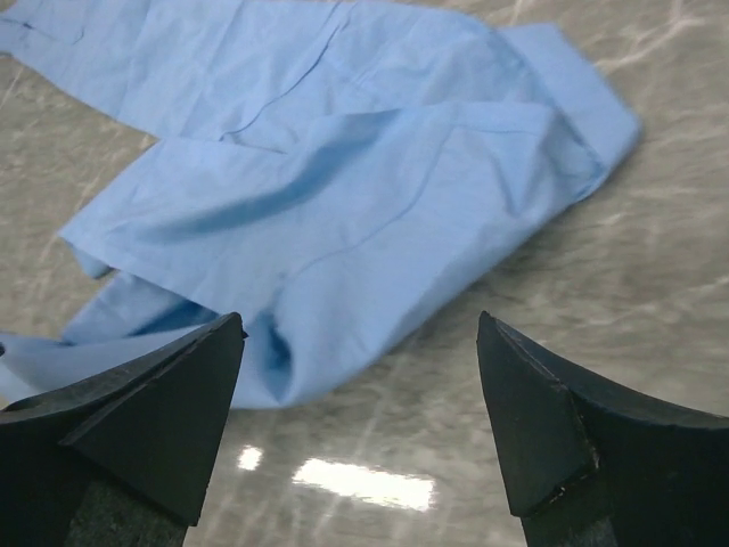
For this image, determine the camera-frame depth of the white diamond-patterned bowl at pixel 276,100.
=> This photo doesn't show any white diamond-patterned bowl.
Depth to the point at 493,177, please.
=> 291 mm
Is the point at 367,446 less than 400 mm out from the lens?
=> yes
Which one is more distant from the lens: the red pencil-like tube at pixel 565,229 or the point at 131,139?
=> I can't answer that: there isn't a red pencil-like tube in the photo.
